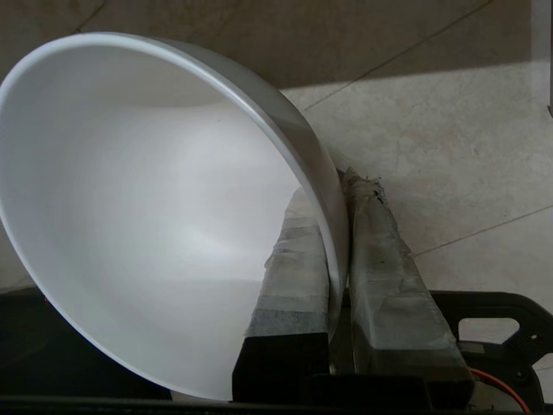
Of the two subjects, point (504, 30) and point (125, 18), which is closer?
point (504, 30)

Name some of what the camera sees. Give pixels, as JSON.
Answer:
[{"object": "dish", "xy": [153, 219]}]

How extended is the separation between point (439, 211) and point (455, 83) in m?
0.220

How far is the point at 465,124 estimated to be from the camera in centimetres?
57.4

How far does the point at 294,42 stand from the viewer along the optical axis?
23.79 inches

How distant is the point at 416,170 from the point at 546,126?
0.203 meters

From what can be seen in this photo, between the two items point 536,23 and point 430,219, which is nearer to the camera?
point 536,23

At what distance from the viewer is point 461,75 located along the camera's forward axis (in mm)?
547

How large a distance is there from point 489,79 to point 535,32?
80 mm

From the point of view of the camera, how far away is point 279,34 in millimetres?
606

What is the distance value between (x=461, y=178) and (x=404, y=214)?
0.116 meters

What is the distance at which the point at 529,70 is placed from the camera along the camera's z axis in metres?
0.516

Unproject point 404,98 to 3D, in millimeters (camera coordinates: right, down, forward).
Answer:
(205, -175, 586)

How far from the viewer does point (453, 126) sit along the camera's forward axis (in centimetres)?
58.0

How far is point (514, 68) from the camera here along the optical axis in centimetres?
52.1

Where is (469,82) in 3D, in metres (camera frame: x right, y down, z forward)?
(0.295, -0.190, 0.547)

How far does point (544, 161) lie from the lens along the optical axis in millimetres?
560
